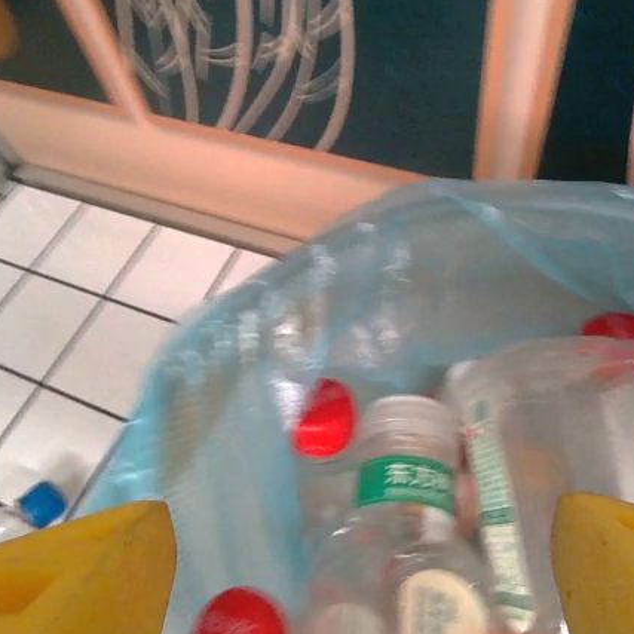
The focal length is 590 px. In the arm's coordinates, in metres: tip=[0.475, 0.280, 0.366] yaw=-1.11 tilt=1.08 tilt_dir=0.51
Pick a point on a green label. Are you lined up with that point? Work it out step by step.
Green label: at (412, 480)
Spot straight below the gripper: (392, 626)
Gap right in the picture ≈ 0.010 m
Gap up in the picture ≈ 0.049 m
Picture right, in the arm's axes = (cos(yaw), sin(yaw)) = (cos(-1.11), sin(-1.11)) = (0.445, -0.896)
Picture up, in the arm's axes = (-sin(yaw), cos(yaw)) = (0.896, 0.445)
Move = gap right × picture right + gap up × picture up = 0.010 × (0.445, -0.896) + 0.049 × (0.896, 0.445) = (0.048, 0.013) m
Goal = tip + move = (0.475, 0.280) + (0.048, 0.013) = (0.523, 0.293) m
Distance to move = √(0.048² + 0.013²) = 0.050 m
Lined up (within 0.02 m)? 0.050 ≥ 0.02, so no
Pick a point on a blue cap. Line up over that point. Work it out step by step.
Blue cap: at (42, 505)
Spot straight below the gripper: (392, 626)
Gap right in the picture ≈ -0.262 m
Gap up in the picture ≈ 0.109 m
Picture right, in the arm's axes = (cos(yaw), sin(yaw)) = (cos(-1.11), sin(-1.11)) = (0.445, -0.896)
Picture up, in the arm's axes = (-sin(yaw), cos(yaw)) = (0.896, 0.445)
Move = gap right × picture right + gap up × picture up = -0.262 × (0.445, -0.896) + 0.109 × (0.896, 0.445) = (-0.019, 0.283) m
Goal = tip + move = (0.475, 0.280) + (-0.019, 0.283) = (0.456, 0.563) m
Distance to move = √((-0.019)² + 0.283²) = 0.284 m
Lined up to begin with (within 0.02 m)? 0.284 ≥ 0.02, so no
